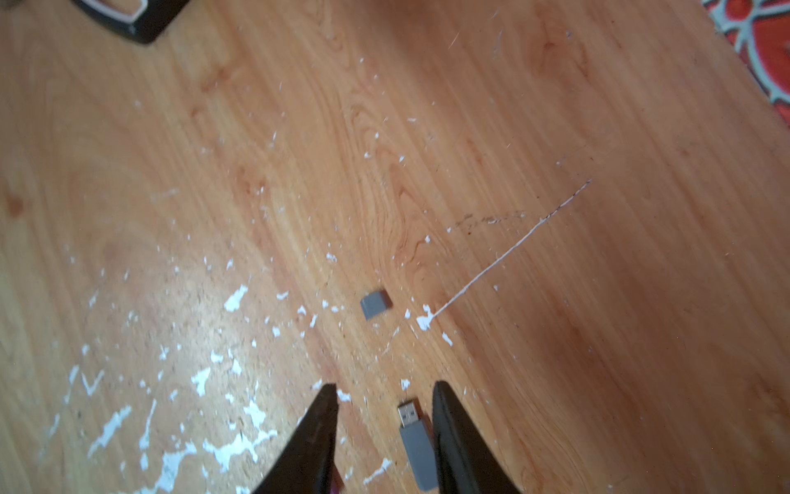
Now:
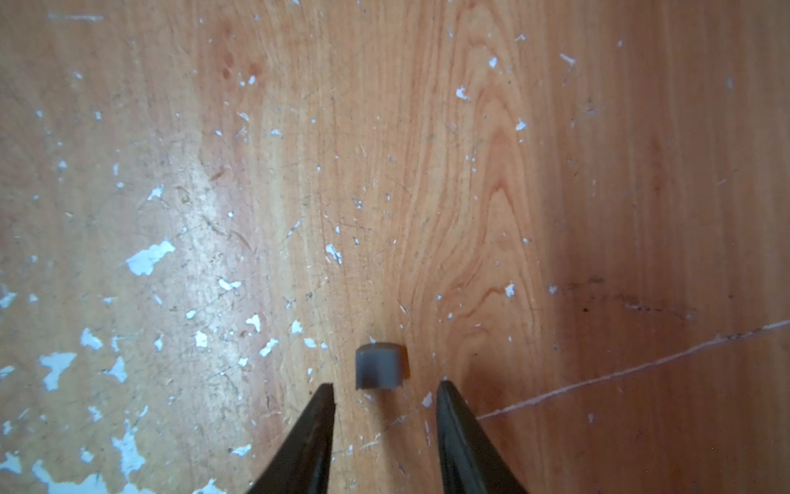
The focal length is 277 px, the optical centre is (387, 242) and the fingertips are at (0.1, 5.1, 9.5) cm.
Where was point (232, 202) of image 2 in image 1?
[271, 252]
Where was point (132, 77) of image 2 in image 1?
[201, 212]
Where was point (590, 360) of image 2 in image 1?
[482, 257]
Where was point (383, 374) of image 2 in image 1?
[378, 310]
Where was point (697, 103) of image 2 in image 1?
[481, 115]
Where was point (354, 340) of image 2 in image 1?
[357, 297]
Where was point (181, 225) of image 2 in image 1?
[247, 275]
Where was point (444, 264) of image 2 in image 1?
[389, 239]
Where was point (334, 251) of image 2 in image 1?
[331, 256]
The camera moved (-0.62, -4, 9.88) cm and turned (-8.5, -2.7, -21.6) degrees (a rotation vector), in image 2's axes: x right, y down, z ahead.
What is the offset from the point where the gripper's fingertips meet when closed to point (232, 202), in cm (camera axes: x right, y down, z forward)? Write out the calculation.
In image 1: (271, 252)
Lens distortion: small
Corrected for the turn = (271, 252) rotated by (8.5, 2.7, 21.6) degrees = (296, 171)
Shift in x = 296 - 232 = 64 px
Pixels from centre = 296 - 387 = -91 px
Depth = (focal length * move right - pixels from centre * move ahead) / shift = (277 * (-0.62) - (-91) * 9.88) / 64 = (-171.74 - (-899.08)) / 64 = 727.34 / 64 = 11.4 cm
Right of the camera = (x - centre x) * depth / focal length = (232 - 387) * 11.4 / 277 = -6.4 cm
Down from the camera = (y - centre y) * depth / focal length = (202 - 242) * 11.4 / 277 = -1.6 cm
Offset = (right, down, depth) - fingertips = (-6.4, -1.6, 11.4) - (0.1, 5.1, 9.5) = (-6.5, -6.7, 1.9) cm
Is that point where the fingertips would close? no
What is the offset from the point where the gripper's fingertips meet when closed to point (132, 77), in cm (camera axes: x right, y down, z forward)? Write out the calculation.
In image 1: (201, 212)
Lens distortion: small
Corrected for the turn = (201, 212) rotated by (8.5, 2.7, 21.6) degrees = (243, 106)
Shift in x = 243 - 132 = 111 px
Pixels from centre = 243 - 387 = -144 px
Depth = (focal length * move right - pixels from centre * move ahead) / shift = (277 * (-0.62) - (-144) * 9.88) / 111 = (-171.74 - (-1422.72)) / 111 = 1250.98 / 111 = 11.3 cm
Right of the camera ~ -10.4 cm
Down from the camera ~ -6.3 cm
Offset = (right, down, depth) - fingertips = (-10.4, -6.3, 11.3) - (0.1, 5.1, 9.5) = (-10.5, -11.4, 1.8) cm
Is that point where the fingertips would close? no
